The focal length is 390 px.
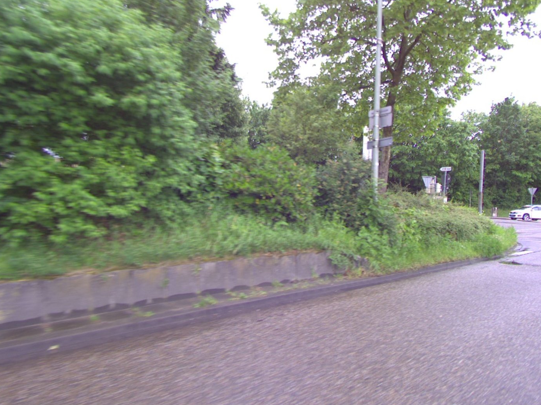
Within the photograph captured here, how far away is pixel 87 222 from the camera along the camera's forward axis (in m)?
5.08

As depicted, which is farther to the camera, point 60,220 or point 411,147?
point 411,147

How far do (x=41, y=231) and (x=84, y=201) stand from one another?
41.5 inches

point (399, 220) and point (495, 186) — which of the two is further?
point (495, 186)

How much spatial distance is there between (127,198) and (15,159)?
1451mm

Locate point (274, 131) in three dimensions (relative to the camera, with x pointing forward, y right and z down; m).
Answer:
(11.31, 0.10, -1.99)

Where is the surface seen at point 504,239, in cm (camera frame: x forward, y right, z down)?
(1335, 807, 123)

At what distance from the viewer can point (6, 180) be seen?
444 centimetres

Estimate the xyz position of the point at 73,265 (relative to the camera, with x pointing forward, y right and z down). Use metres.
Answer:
(4.81, -2.45, 0.75)

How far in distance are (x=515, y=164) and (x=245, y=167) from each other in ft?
176

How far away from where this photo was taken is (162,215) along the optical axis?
625 centimetres

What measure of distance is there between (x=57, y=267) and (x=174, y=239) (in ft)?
5.78

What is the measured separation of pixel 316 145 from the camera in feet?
34.8

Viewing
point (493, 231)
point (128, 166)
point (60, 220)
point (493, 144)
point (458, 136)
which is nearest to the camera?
point (60, 220)

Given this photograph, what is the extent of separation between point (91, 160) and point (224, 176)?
2.98m

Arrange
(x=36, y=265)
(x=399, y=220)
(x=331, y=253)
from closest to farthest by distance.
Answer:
(x=36, y=265)
(x=331, y=253)
(x=399, y=220)

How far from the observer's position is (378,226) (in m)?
8.99

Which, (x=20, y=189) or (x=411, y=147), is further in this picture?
(x=411, y=147)

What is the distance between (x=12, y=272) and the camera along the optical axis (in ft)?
14.4

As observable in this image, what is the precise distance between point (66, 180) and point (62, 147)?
1.32ft

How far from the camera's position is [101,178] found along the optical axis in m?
5.01

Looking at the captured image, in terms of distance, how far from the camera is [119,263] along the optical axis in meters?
5.14

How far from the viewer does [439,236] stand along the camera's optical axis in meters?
10.9
